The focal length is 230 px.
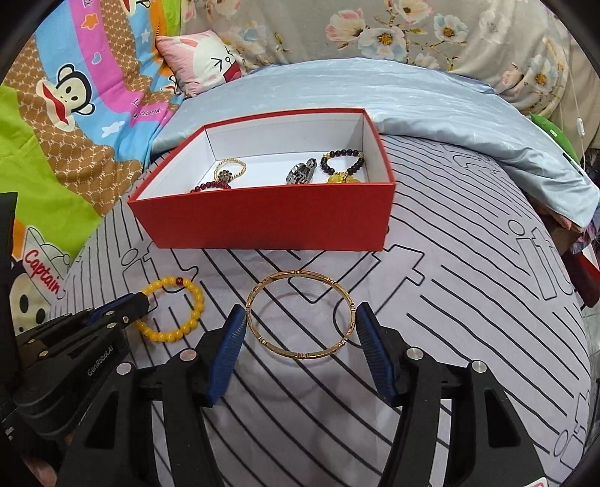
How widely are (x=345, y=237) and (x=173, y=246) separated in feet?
0.550

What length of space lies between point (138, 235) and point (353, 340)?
0.268 meters

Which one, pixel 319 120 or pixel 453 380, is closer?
pixel 453 380

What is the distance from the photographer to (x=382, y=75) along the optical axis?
1.973ft

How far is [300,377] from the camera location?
5.18 inches

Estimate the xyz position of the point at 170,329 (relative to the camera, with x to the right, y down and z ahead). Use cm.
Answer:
(-10.6, 6.3, 15.9)

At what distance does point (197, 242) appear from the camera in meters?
0.202

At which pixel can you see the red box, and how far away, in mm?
(263, 221), 170 mm

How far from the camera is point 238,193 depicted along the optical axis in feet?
0.493

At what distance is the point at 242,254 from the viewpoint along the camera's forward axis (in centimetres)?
19.8

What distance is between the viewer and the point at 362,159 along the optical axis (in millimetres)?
267

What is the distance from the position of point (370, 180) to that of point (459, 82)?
101.1 centimetres

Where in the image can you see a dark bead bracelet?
(343, 161)

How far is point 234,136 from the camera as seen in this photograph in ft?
0.963

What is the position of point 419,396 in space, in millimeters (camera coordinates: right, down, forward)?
(35, 43, 53)

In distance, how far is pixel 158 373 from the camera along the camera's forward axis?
0.067 metres

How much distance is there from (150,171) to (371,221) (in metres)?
0.421

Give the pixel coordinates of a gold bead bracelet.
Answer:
[231, 165]

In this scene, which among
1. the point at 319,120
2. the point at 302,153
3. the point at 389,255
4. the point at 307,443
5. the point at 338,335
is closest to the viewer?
the point at 307,443

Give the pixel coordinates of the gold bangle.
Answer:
[300, 315]

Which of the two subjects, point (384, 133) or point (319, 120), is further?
point (384, 133)
